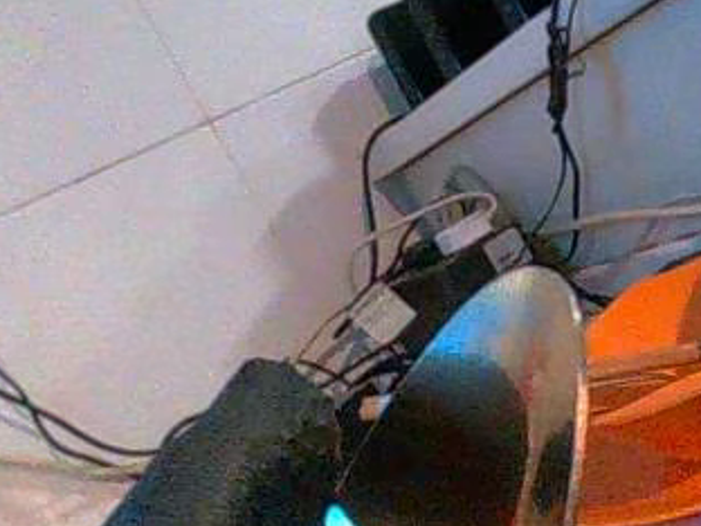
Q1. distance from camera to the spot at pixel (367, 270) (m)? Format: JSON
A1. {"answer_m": 0.933}

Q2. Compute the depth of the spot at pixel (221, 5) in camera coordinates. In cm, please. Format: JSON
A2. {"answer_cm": 92.3}

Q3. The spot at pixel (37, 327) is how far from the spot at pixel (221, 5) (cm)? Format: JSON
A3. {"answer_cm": 35.4}

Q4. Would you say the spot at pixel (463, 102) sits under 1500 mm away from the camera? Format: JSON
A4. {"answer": true}

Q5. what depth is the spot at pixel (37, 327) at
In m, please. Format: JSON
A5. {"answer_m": 0.805}

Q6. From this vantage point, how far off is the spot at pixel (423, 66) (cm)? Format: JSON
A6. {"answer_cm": 86.0}

